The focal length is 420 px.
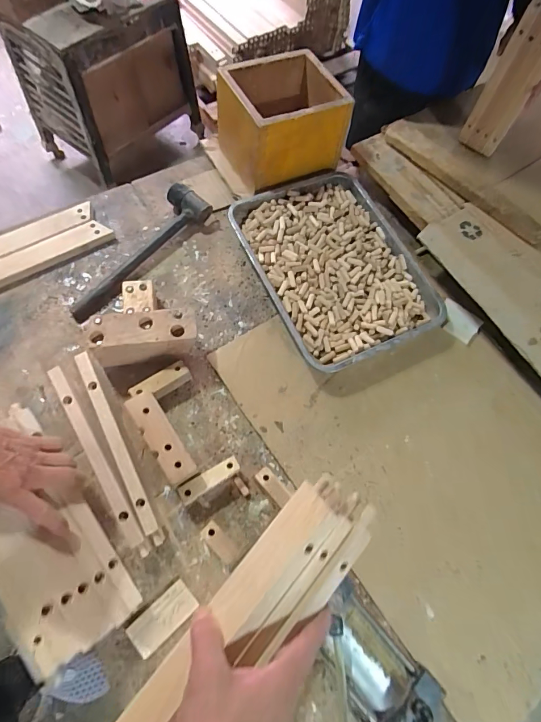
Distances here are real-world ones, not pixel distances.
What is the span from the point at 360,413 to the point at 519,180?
0.604 m

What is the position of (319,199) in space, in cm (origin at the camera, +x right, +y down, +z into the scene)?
(9.9, -32.6, 82.4)

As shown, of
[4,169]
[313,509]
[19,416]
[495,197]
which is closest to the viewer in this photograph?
[313,509]

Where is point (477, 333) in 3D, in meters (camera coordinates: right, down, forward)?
(0.394, -0.054, 0.779)

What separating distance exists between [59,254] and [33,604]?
0.554m

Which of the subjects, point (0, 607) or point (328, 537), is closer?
point (328, 537)

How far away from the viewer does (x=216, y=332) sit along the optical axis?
0.746 m

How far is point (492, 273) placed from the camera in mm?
735

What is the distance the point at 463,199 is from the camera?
2.603 feet

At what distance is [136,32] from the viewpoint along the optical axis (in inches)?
52.54

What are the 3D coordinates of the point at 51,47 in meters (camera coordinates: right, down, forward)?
(-0.622, -0.895, 1.172)

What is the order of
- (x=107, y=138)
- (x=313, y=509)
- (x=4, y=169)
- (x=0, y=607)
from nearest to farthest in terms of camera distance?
(x=313, y=509) < (x=0, y=607) < (x=107, y=138) < (x=4, y=169)

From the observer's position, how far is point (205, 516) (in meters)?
0.640

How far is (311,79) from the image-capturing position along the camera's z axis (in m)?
0.806

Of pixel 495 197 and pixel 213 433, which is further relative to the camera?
pixel 495 197

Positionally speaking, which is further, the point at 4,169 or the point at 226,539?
the point at 4,169

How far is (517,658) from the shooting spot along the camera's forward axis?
58.8cm

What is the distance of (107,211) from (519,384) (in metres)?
0.850

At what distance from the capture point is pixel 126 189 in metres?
0.845

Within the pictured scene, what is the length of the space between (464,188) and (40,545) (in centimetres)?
89.3

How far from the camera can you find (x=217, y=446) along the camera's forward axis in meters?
0.677

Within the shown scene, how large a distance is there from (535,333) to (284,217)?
496 mm

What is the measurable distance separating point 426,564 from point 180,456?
1.296 feet
